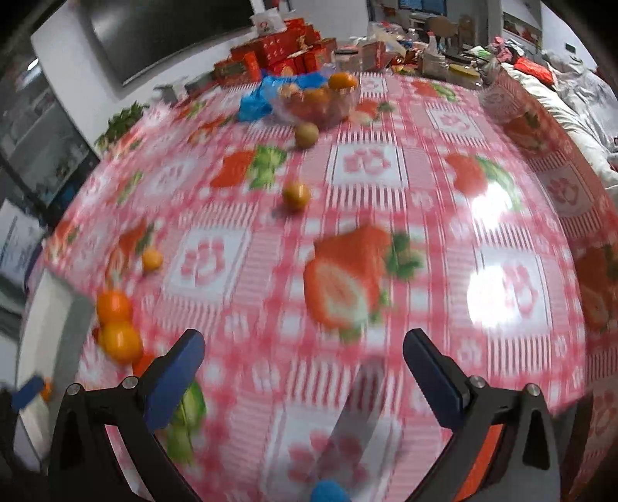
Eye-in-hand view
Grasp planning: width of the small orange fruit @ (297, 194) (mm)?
22 mm
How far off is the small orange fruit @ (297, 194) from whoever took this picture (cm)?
18.1 cm
